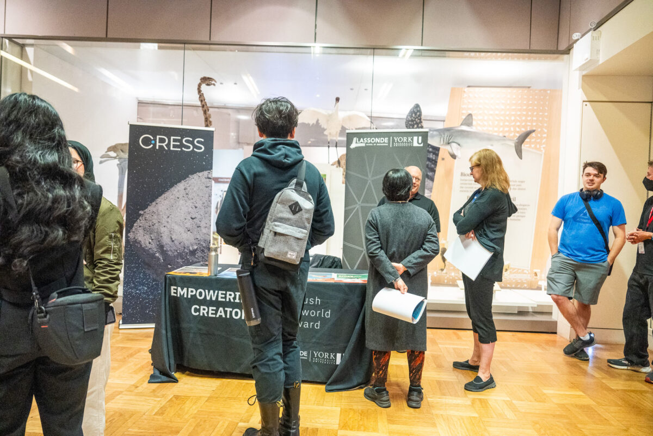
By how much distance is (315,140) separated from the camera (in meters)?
4.50

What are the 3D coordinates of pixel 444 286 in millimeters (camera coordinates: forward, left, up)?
(4492, -1243, -717)

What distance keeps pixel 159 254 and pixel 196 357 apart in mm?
1331

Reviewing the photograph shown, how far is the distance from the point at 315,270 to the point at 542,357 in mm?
2018

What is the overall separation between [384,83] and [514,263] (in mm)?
2322

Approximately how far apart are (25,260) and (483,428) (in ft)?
7.26

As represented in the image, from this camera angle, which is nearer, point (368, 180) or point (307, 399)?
point (307, 399)

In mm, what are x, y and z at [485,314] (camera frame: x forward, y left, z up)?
(2703, -1002, -610)

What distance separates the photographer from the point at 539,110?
14.6ft

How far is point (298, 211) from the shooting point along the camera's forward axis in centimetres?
172

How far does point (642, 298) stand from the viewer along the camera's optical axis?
10.6 ft

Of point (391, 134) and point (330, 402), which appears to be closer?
point (330, 402)

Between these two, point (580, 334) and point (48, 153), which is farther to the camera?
point (580, 334)

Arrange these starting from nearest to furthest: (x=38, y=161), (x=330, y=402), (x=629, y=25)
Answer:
(x=38, y=161) → (x=330, y=402) → (x=629, y=25)

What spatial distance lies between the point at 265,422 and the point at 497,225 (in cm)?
180

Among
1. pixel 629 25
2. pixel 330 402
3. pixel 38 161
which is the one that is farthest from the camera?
pixel 629 25

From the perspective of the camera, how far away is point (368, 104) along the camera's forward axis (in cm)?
449

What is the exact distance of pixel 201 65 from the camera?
15.0ft

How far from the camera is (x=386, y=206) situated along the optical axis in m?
2.42

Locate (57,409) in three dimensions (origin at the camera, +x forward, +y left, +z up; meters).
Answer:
(1.13, 0.71, -0.51)

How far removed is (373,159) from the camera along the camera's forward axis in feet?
12.1

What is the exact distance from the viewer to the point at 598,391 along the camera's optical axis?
2824 mm

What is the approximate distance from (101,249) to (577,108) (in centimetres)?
426
